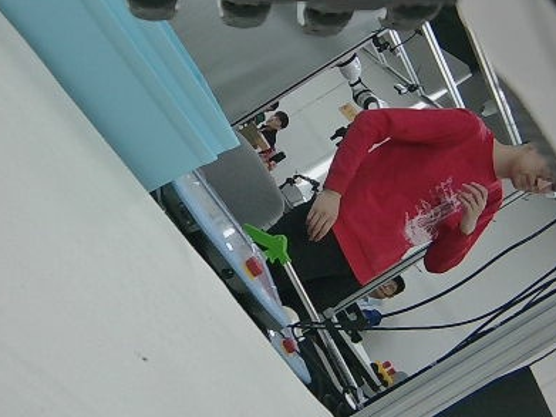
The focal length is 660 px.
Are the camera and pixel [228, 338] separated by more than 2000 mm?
No.
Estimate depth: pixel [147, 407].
382 mm or so.
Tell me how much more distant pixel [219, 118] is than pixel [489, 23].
Just about 633 mm.
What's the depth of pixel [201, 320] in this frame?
About 575 mm from the camera.
